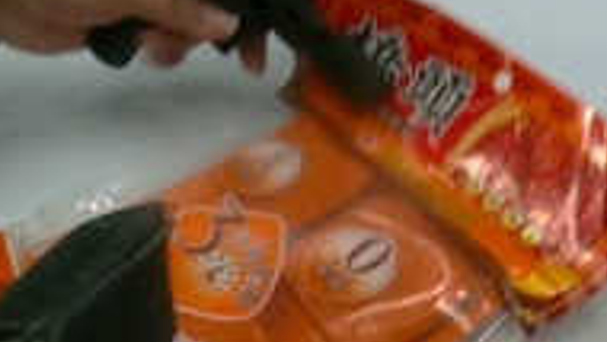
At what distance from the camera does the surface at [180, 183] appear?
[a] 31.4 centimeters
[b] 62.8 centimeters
a
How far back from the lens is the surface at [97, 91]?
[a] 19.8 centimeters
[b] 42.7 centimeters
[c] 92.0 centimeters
b
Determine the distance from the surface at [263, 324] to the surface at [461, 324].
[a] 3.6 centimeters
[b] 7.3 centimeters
b
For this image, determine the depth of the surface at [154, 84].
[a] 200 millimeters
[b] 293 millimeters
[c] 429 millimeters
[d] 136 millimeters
c
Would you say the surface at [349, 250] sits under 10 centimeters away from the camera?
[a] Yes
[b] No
b
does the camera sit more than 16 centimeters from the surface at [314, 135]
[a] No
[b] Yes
b
